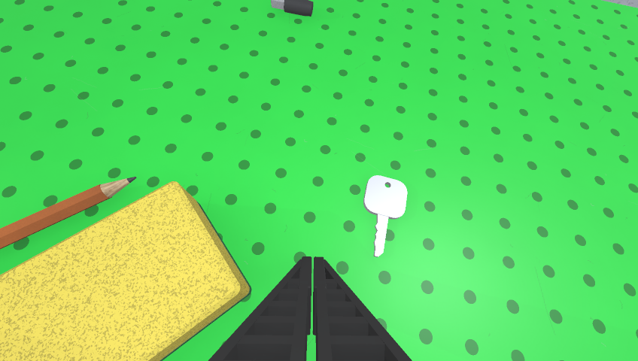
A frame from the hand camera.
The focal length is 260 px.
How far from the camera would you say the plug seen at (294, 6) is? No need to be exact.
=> ~0.23 meters
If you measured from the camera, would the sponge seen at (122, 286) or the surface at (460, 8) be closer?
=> The sponge seen at (122, 286)
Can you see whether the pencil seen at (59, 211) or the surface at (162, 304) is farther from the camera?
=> The pencil seen at (59, 211)
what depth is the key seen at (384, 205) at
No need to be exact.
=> ~0.16 meters
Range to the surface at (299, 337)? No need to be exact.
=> ~0.07 meters
